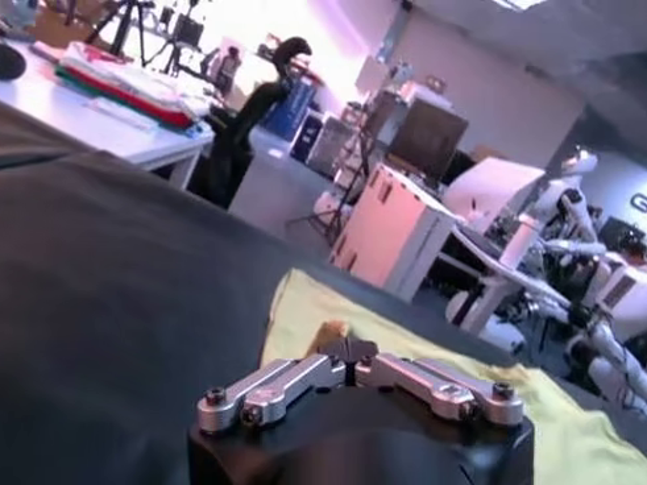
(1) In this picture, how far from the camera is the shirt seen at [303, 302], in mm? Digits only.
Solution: 509
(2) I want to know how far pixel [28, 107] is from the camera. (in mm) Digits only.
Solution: 661
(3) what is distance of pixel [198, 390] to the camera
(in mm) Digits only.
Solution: 311
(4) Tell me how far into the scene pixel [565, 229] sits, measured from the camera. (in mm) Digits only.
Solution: 2957
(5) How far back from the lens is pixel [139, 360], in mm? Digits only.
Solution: 309
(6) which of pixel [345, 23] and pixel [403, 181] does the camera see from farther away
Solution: pixel [345, 23]
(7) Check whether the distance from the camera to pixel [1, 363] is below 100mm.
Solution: no
